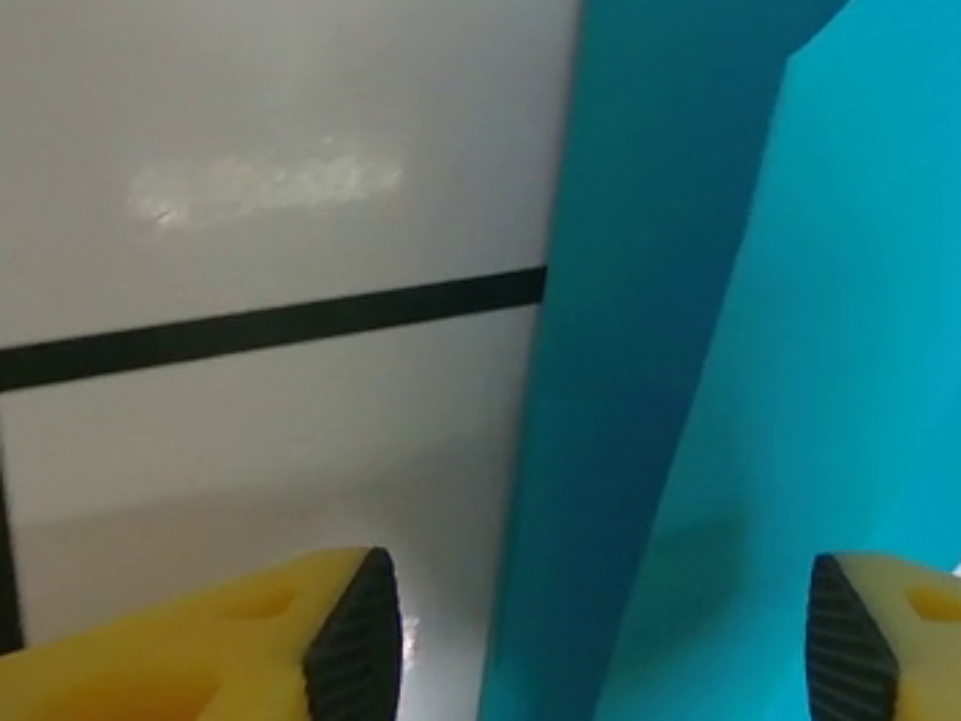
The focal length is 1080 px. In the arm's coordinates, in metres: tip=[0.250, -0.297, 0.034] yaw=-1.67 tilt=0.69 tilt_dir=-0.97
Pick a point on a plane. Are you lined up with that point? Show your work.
Plane: at (894, 93)
Where the gripper would land if it went straight down: (474, 517)
Error right in the picture ≈ 0.022 m
Error up in the picture ≈ 0.044 m
Picture right, in the arm's axes = (cos(yaw), sin(yaw)) = (cos(-1.67), sin(-1.67)) = (-0.099, -0.995)
Picture up, in the arm's axes = (-sin(yaw), cos(yaw)) = (0.995, -0.099)
Move = error right × picture right + error up × picture up = 0.022 × (-0.099, -0.995) + 0.044 × (0.995, -0.099) = (0.042, -0.026) m
Goal = tip + move = (0.250, -0.297) + (0.042, -0.026) = (0.292, -0.323) m
Length of the move = √(0.042² + (-0.026)²) = 0.049 m
Lined up (within 0.02 m)? 0.049 ≥ 0.02, so no
